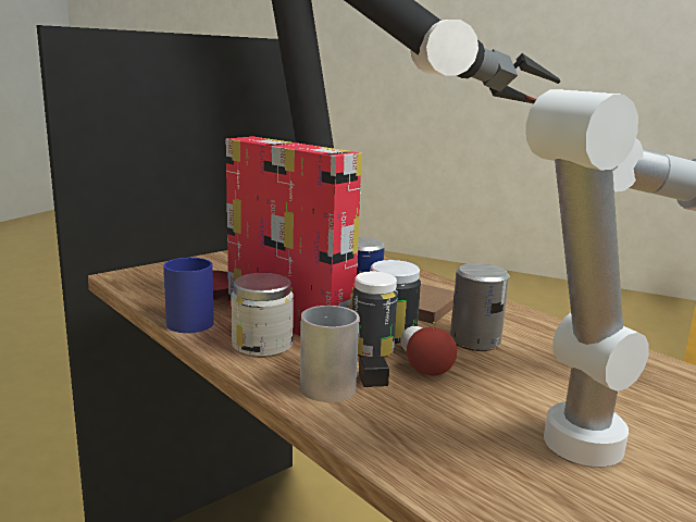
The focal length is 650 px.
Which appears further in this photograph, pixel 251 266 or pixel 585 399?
pixel 251 266

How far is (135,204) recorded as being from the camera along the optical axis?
4.231ft

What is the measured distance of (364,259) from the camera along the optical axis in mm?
962

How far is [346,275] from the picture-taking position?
0.900 metres

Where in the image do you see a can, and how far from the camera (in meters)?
[479, 306], 0.894 meters

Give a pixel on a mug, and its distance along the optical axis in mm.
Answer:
[328, 352], 744 mm

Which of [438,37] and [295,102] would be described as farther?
[295,102]

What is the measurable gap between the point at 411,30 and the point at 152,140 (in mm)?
546

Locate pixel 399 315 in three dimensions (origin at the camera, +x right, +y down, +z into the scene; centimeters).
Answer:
(7.3, 7.7, 91.2)

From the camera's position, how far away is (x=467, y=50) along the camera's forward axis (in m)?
1.138

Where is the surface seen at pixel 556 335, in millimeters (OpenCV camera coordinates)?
(216, 77, 672)

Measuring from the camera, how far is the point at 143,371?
1.396 meters

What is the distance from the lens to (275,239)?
93.2 centimetres

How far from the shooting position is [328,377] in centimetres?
75.4

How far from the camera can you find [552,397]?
0.799 metres

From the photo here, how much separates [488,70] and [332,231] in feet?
1.830

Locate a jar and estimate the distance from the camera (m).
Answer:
(375, 312), 0.852 m

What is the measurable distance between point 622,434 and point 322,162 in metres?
0.474

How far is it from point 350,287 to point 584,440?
0.379 meters
